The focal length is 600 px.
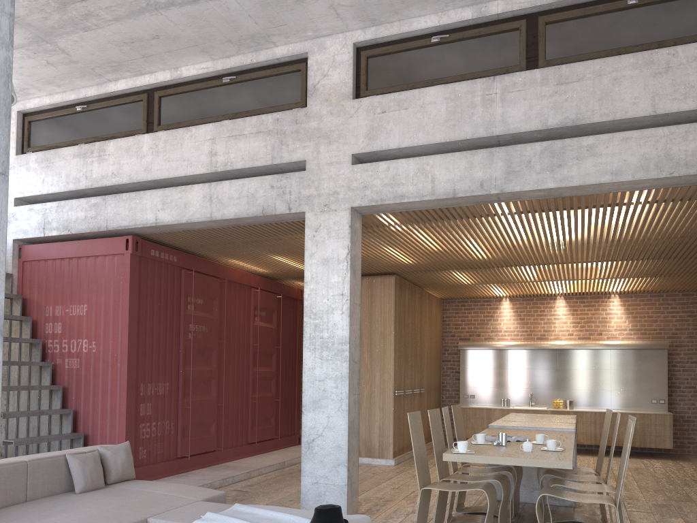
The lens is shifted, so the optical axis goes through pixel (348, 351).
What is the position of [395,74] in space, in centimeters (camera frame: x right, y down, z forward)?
(49, -287, 620)

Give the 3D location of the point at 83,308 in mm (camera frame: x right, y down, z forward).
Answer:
(-3389, -554, 7630)

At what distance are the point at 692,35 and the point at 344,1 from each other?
316 cm

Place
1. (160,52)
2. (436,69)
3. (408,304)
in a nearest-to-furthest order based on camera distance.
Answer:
(436,69)
(160,52)
(408,304)

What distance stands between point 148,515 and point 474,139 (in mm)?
4478

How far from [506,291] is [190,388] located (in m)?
6.88

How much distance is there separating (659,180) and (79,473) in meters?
5.64

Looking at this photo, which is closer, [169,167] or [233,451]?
[169,167]

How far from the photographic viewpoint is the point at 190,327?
8.47 metres

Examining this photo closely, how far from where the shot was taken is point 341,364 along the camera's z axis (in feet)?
20.3

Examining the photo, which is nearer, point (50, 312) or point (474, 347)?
point (50, 312)

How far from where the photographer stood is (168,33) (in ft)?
20.9

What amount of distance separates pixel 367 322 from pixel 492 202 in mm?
4518

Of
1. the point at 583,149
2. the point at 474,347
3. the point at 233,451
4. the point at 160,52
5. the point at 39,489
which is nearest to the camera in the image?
the point at 39,489

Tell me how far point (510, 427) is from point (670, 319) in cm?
686

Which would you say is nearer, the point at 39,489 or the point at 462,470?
the point at 39,489

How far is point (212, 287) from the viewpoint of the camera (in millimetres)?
8969

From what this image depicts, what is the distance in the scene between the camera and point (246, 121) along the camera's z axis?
6710 millimetres

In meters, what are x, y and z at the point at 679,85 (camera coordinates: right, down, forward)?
(2.85, -2.29, 5.13)

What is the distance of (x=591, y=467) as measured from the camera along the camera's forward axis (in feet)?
32.9

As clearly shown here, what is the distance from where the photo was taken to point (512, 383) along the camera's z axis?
41.9 feet

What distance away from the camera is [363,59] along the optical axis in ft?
20.7

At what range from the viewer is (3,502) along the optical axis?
4574 millimetres
